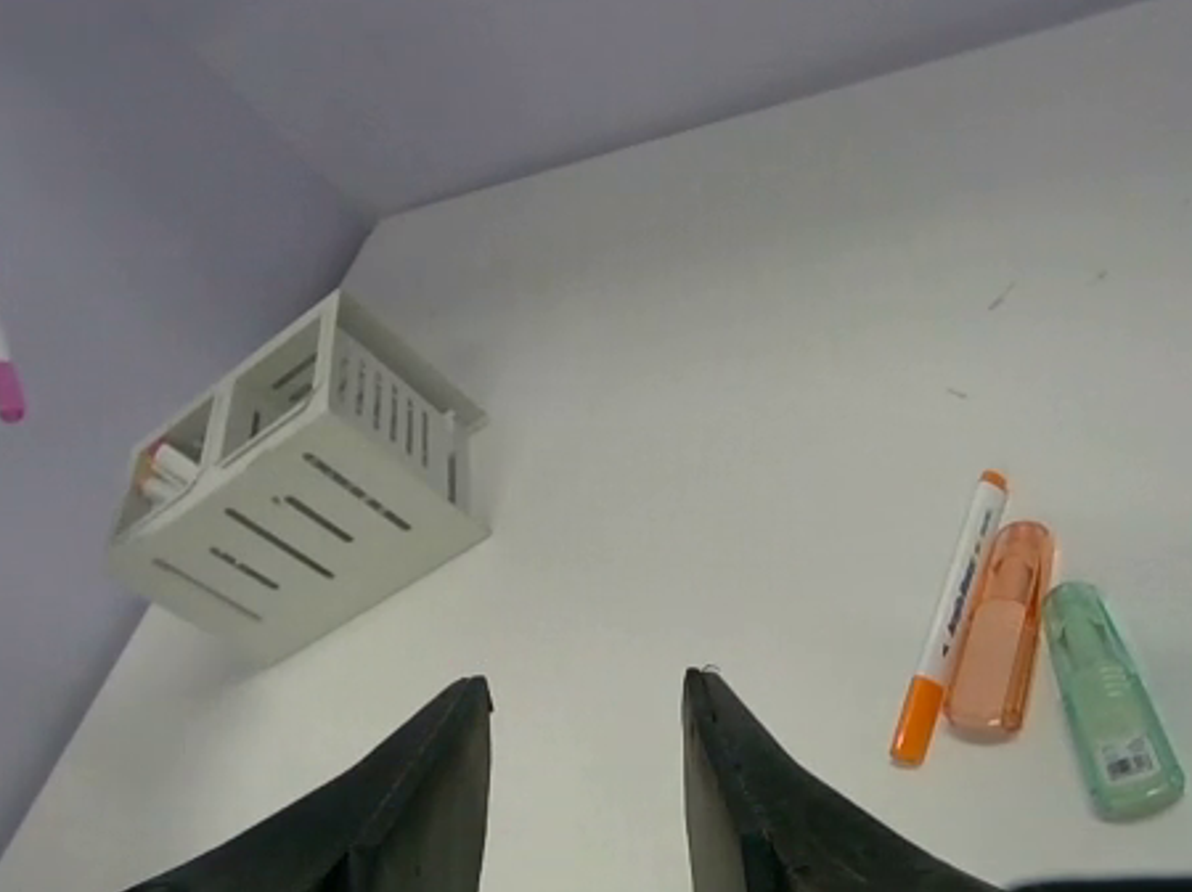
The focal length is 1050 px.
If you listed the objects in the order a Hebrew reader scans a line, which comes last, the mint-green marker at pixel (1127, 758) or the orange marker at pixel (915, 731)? the orange marker
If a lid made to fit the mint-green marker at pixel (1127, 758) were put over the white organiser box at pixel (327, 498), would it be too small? yes
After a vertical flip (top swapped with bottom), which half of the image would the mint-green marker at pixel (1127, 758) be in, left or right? right
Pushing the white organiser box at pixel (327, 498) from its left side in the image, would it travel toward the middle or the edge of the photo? the middle
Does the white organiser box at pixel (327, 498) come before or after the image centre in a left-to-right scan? before
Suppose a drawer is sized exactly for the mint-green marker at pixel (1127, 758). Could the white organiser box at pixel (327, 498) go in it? no
